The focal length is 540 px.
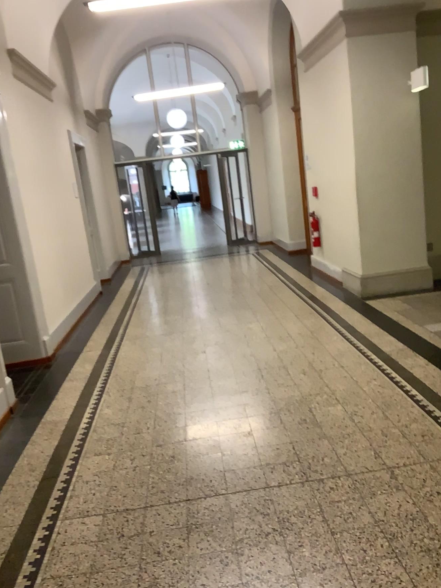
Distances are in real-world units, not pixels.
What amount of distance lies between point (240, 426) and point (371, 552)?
1.29 metres

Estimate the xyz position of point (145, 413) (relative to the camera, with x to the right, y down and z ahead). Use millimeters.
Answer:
(-505, 809, 3636)

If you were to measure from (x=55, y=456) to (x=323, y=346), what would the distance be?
7.64 ft

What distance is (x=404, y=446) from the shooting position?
282cm

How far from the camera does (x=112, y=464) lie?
303 centimetres

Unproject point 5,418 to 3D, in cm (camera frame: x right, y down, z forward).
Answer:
(-151, 87, 378)

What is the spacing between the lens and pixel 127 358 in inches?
190

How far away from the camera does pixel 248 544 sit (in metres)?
2.24

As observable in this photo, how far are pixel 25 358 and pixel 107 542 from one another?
280 cm

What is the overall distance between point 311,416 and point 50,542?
1.63 metres

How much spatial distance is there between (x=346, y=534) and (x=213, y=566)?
56cm

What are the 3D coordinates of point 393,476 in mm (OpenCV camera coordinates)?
(828, 871, 2568)

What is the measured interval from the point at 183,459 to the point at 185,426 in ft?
1.32

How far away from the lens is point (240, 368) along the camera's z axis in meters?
4.25

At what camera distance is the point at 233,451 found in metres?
3.00

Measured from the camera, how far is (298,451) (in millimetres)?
2915

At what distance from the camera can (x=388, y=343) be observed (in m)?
4.39

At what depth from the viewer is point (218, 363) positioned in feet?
14.5
